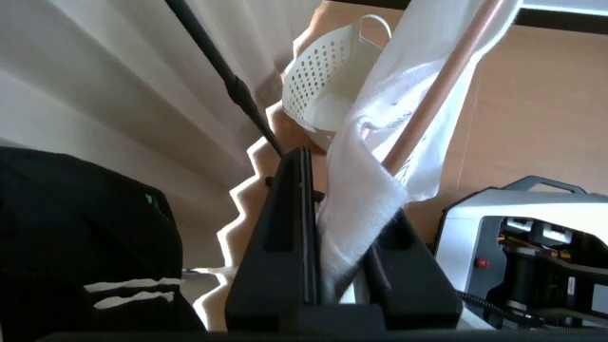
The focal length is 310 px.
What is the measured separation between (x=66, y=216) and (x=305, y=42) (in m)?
1.28

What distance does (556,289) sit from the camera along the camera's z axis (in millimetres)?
807

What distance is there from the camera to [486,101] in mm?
1252

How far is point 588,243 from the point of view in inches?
31.98

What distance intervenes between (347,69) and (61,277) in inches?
44.54

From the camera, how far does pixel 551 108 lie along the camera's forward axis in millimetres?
1177

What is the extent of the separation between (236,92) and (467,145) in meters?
0.97

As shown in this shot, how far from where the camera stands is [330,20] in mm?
1481

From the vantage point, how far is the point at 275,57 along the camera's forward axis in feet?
3.93

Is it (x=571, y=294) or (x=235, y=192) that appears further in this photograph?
(x=235, y=192)

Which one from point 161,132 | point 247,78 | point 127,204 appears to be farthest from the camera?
point 247,78

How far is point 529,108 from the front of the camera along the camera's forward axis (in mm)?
1198

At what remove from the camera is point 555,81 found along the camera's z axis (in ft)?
3.96

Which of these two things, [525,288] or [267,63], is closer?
[525,288]

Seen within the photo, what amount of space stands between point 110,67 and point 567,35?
1651 mm

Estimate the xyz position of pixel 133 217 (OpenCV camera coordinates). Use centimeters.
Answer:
(-28.6, 7.8, 51.9)

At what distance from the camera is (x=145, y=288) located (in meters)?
0.39

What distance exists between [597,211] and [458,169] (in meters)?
0.46

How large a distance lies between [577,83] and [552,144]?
283 millimetres

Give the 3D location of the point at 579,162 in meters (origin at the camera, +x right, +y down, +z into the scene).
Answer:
(1.010, -0.029, 1.093)

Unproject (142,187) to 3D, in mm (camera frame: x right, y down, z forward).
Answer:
(-312, 33, 600)

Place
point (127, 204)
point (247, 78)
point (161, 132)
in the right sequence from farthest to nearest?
point (247, 78)
point (161, 132)
point (127, 204)

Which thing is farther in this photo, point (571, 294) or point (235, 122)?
point (235, 122)
